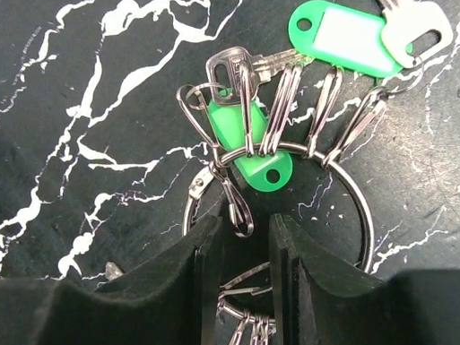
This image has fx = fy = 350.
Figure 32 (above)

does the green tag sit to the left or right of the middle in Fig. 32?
right

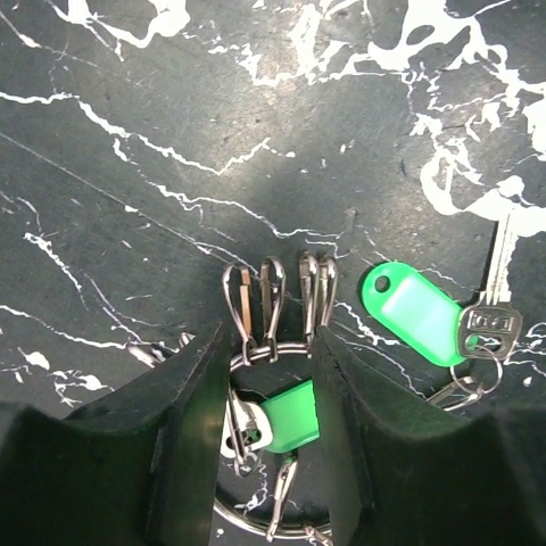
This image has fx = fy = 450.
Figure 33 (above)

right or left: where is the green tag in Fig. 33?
right

